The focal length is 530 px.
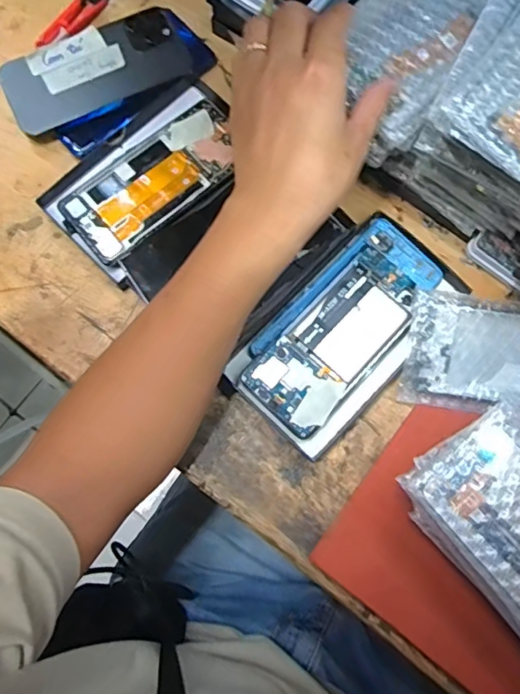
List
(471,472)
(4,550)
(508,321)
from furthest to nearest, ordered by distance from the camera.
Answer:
(508,321) → (471,472) → (4,550)

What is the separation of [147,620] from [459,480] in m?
0.256

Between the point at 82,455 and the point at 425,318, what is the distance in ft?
0.868

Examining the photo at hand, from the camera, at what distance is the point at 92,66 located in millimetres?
464

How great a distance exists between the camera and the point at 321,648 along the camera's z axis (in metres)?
0.492

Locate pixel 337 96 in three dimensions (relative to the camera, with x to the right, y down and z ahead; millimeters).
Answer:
(47, -150, 318)

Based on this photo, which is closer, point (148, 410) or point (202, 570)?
point (148, 410)

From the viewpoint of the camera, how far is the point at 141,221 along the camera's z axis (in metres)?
0.438

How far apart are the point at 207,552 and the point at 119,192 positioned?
1.188 ft

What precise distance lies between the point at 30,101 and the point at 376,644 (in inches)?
23.83

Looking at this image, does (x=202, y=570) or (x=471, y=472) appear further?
(x=202, y=570)

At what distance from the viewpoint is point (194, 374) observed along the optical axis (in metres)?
0.351

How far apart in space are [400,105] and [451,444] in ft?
0.784

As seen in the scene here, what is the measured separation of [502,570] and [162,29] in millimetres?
503

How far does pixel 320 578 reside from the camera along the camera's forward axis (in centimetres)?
38.6

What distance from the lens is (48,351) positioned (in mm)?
421

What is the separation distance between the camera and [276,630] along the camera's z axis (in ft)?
1.614

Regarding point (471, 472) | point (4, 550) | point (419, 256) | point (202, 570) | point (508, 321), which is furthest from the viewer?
point (202, 570)

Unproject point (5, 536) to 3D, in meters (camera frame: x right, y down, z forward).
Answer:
(-0.145, 0.108, 0.302)

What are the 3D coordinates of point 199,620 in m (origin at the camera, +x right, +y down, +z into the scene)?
(-0.057, 0.258, 0.501)

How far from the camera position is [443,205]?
430mm

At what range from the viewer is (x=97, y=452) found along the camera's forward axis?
341 millimetres

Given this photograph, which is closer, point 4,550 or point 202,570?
point 4,550
